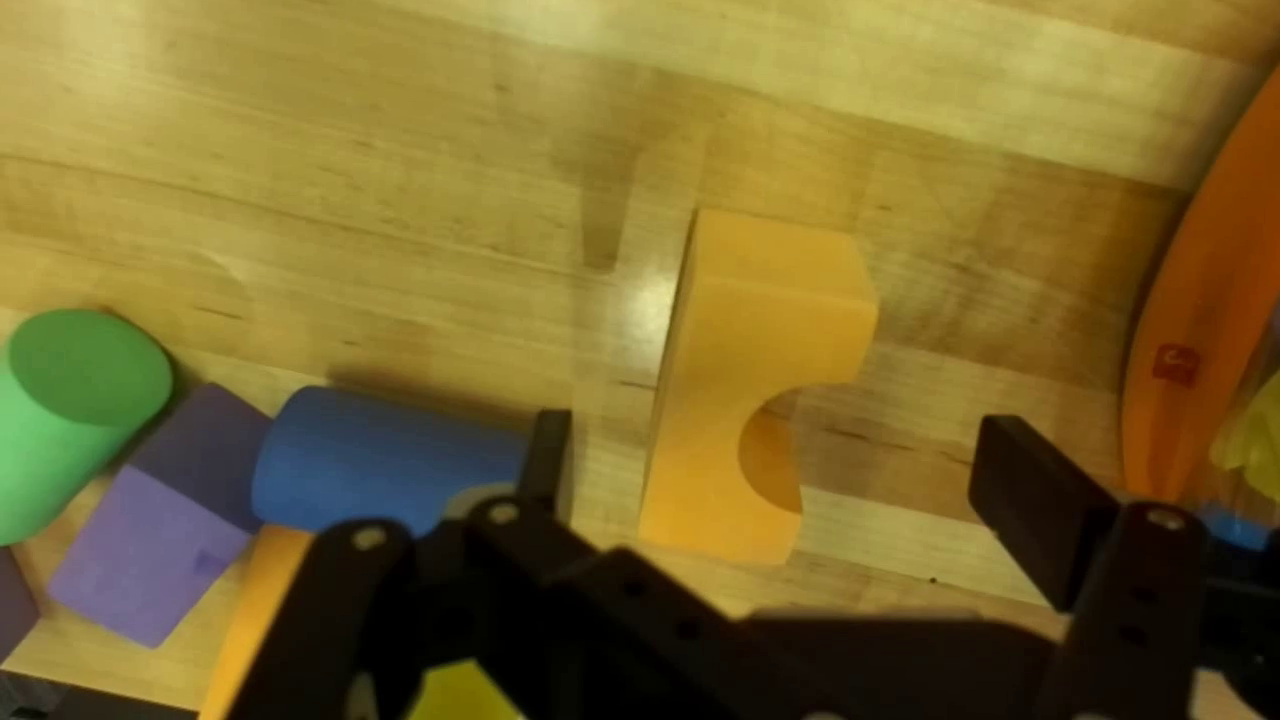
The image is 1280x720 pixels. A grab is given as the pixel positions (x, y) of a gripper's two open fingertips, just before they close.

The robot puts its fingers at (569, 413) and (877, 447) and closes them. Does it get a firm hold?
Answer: Yes

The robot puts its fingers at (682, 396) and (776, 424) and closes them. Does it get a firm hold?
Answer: No

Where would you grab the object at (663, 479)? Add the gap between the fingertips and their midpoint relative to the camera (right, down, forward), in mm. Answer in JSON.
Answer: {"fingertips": [[572, 363], [863, 400]], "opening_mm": 75, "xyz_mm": [19, 5, 187]}

